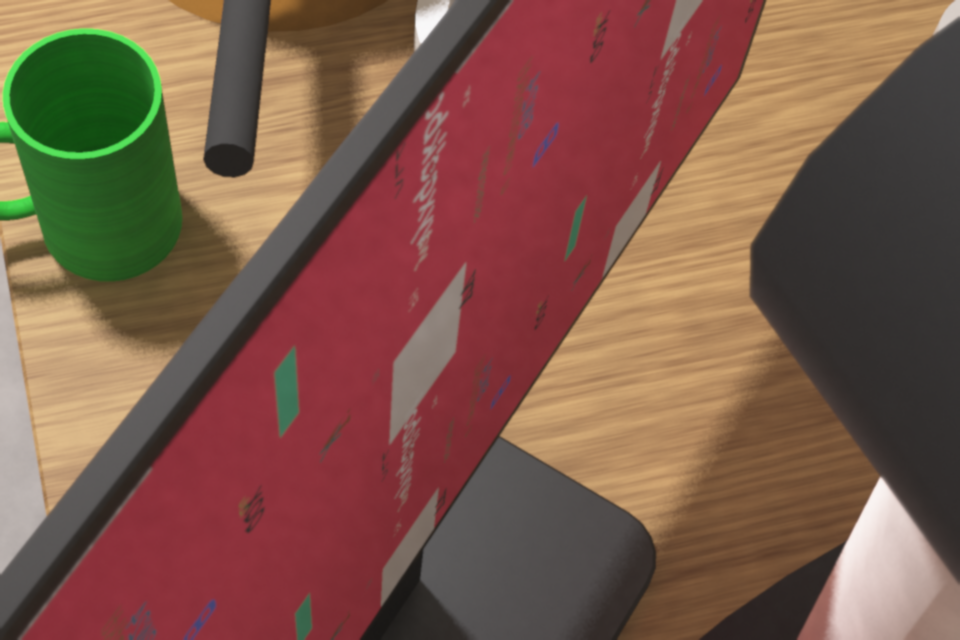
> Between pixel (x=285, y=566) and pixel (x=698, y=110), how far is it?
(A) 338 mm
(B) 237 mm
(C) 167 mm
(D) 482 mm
(A) 338 mm
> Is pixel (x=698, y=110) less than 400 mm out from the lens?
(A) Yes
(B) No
(B) No
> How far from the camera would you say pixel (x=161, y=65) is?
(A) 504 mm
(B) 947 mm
(B) 947 mm
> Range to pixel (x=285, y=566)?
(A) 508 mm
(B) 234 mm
(A) 508 mm
